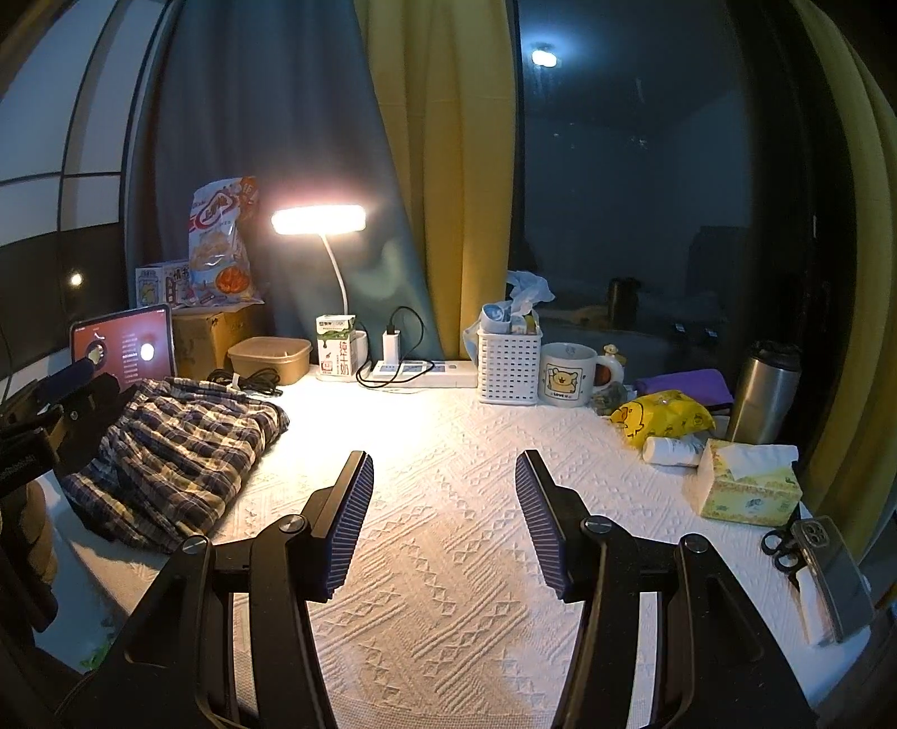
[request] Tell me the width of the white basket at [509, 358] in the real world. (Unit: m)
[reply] 0.096 metres.
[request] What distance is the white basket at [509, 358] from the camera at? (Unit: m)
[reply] 0.523 metres.
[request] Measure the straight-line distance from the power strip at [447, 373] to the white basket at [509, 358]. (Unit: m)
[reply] 0.132 metres.
